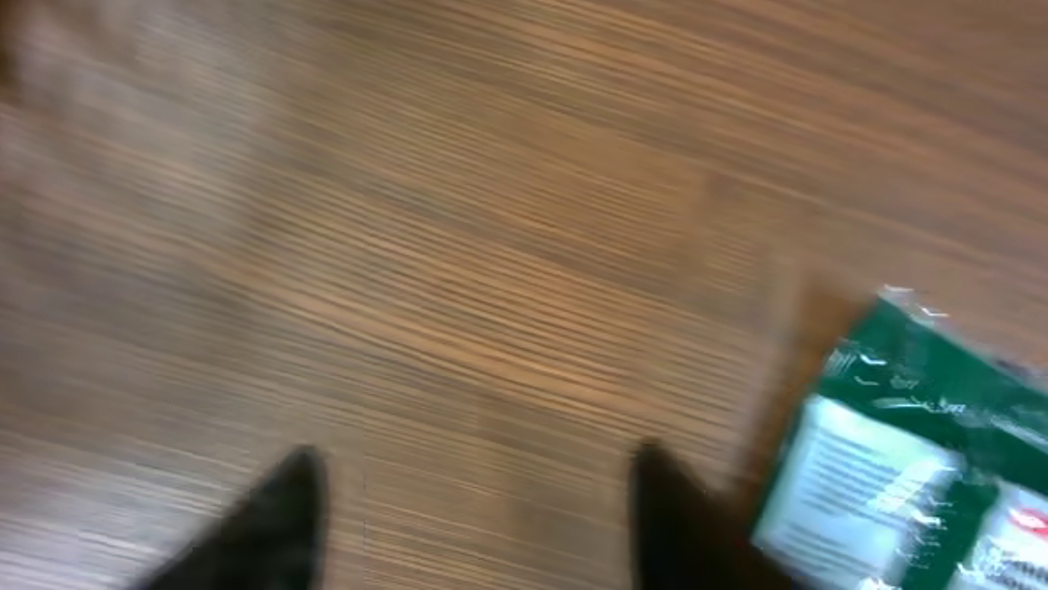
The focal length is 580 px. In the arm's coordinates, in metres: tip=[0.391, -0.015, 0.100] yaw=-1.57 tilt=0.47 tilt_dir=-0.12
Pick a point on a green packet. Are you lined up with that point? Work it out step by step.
Green packet: at (908, 499)
Spot straight below the gripper: (456, 370)
Gap right in the image: about 0.169 m
Gap up in the image: about -0.047 m
Image right, in the arm's axes = (cos(yaw), sin(yaw)) = (cos(-1.57), sin(-1.57)) = (0.001, -1.000)
Image up, in the arm's axes = (-sin(yaw), cos(yaw)) = (1.000, 0.001)
Move = gap right * image right + gap up * image up = 0.169 * (0.001, -1.000) + (-0.047) * (1.000, 0.001) = (-0.047, -0.169) m
Target = tip + move = (0.391, -0.015) + (-0.047, -0.169) = (0.344, -0.184) m
Length of the move = sqrt((-0.047)^2 + (-0.169)^2) = 0.175 m
Lined up (within 0.02 m)? 0.175 >= 0.02, so no
